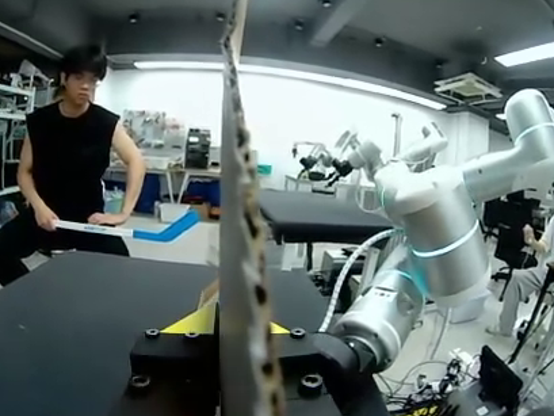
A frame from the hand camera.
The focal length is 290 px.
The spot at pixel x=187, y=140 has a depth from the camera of 425 cm.
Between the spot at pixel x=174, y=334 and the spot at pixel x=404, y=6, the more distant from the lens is the spot at pixel x=404, y=6.
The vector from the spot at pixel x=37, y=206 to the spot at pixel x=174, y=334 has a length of 120 cm.
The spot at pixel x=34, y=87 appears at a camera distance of 235 cm.
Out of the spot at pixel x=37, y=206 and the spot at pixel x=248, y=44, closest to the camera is the spot at pixel x=37, y=206.
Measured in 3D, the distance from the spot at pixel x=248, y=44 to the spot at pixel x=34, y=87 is 334 cm.
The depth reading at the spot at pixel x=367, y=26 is 383 cm.
